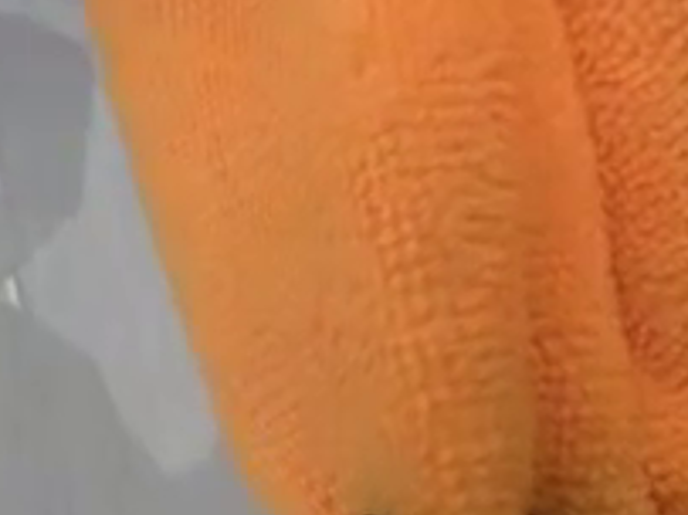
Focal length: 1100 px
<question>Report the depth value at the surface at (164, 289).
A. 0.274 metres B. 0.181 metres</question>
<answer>B</answer>
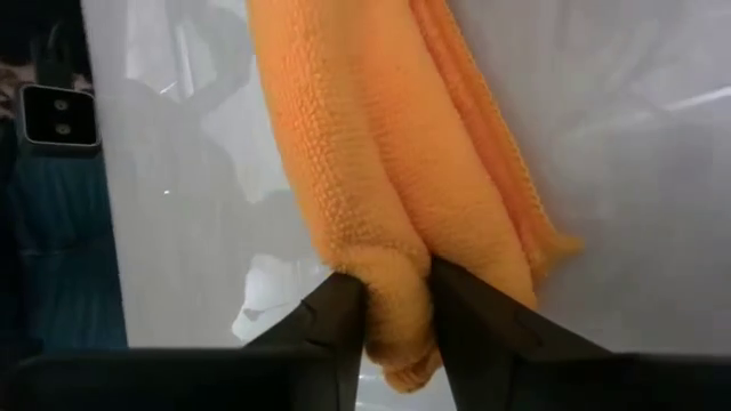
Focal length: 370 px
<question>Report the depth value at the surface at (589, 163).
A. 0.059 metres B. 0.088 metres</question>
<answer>B</answer>
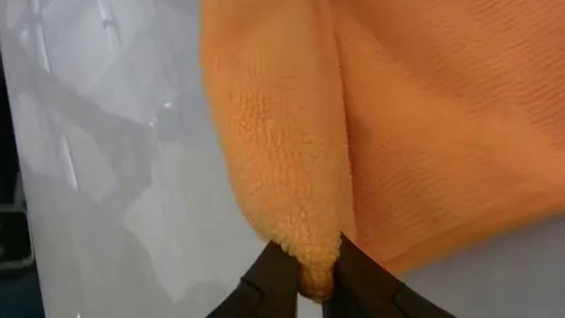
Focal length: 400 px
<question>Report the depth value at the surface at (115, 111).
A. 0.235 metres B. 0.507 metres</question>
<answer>A</answer>
